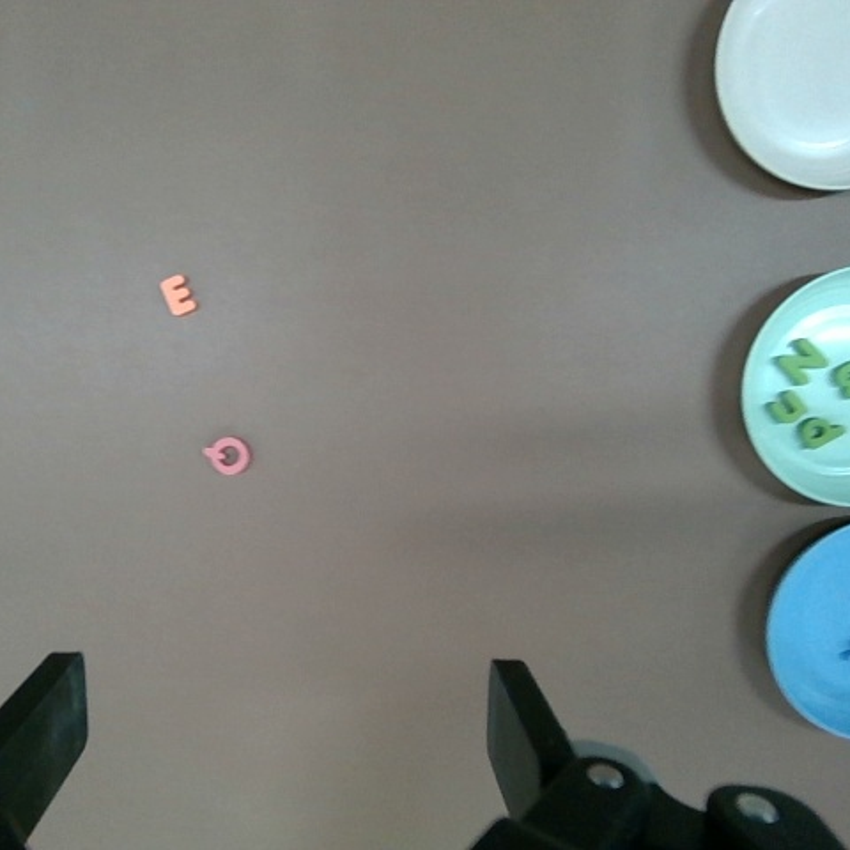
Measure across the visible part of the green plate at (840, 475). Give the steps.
Real span ≈ 18.2 cm
Edges: (816, 278), (816, 500)
Span in pixels = 500 − 278 = 222 px
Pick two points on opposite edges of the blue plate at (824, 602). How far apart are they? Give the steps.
Real span ≈ 17.3 cm
Edges: (828, 533), (828, 732)
Span in pixels = 732 − 533 = 199 px
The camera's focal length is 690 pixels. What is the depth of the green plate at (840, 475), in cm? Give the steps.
Distance = focal length × real span / span in pixels = 690 × 18.2 / 222 = 56.6 cm
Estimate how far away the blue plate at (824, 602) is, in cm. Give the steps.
Distance = focal length × real span / span in pixels = 690 × 17.3 / 199 = 60.0 cm
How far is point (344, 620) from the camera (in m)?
0.613
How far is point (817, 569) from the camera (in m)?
0.583
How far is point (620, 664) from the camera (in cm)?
60.9
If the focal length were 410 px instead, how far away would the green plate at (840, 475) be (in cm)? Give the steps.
Distance = focal length × real span / span in pixels = 410 × 18.2 / 222 = 33.6 cm
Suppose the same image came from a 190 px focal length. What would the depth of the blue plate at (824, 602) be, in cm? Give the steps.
Distance = focal length × real span / span in pixels = 190 × 17.3 / 199 = 16.5 cm
